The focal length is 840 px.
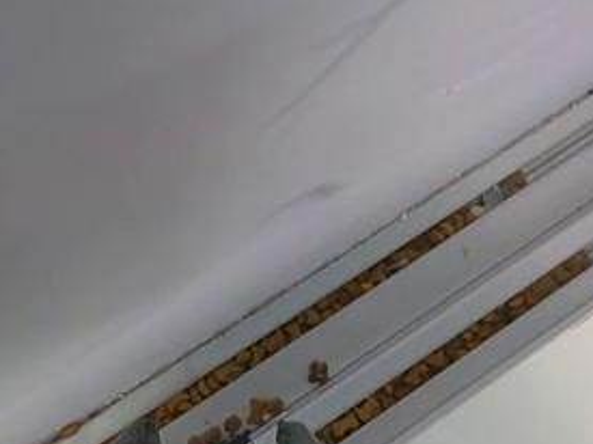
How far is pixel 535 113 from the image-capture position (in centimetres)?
36.3

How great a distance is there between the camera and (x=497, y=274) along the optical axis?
1.116 feet

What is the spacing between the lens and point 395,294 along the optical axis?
35.2cm

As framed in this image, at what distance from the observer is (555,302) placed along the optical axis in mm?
329

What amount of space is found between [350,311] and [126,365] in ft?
0.326

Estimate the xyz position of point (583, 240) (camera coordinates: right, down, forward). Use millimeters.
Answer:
(114, 8, 347)

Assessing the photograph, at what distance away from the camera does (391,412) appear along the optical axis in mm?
308

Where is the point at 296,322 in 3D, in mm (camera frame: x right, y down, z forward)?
(0, 41, 342)

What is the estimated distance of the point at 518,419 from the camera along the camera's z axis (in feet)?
0.991

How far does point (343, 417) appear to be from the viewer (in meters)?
0.307

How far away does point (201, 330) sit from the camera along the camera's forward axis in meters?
0.316

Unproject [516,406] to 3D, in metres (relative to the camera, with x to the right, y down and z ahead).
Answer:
(0.079, 0.067, 0.303)

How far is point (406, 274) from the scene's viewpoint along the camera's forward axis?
355 millimetres

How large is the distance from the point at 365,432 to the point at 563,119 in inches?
6.86
